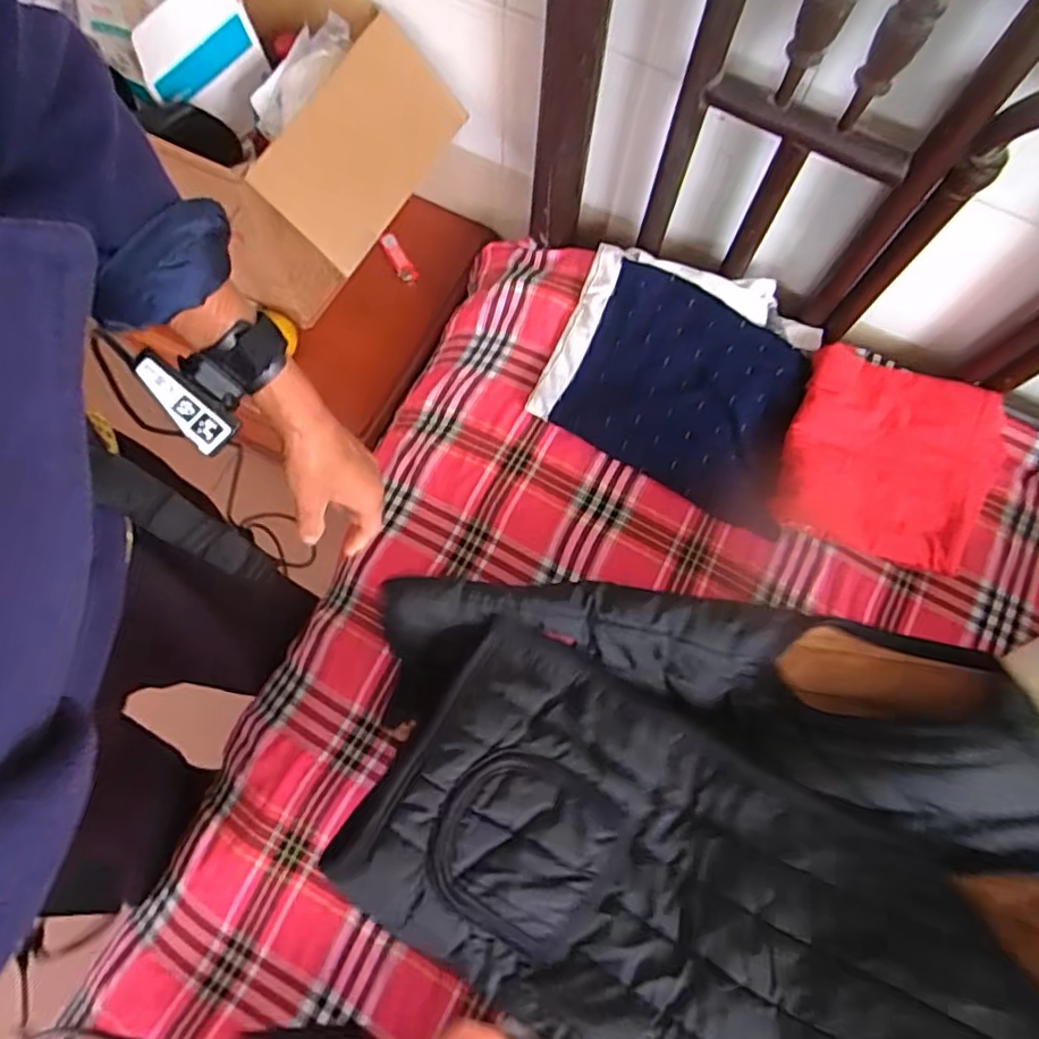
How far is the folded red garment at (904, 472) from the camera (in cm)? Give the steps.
Opposite edges: (790, 425), (993, 489)
Actual size ≈ 22.5 cm
Apparent size = √((993 − 790)² + (489 − 425)²) = 213 px
Focal length ≈ 690 px
Depth = focal length × actual size / apparent size = 690 × 22.5 / 213 = 72.9 cm
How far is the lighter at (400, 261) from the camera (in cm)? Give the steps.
Opposite edges: (383, 234), (412, 282)
Actual size ≈ 7.7 cm
Apparent size = √((412 − 383)² + (282 − 234)²) = 56 px
Depth = focal length × actual size / apparent size = 690 × 7.7 / 56 = 94.9 cm
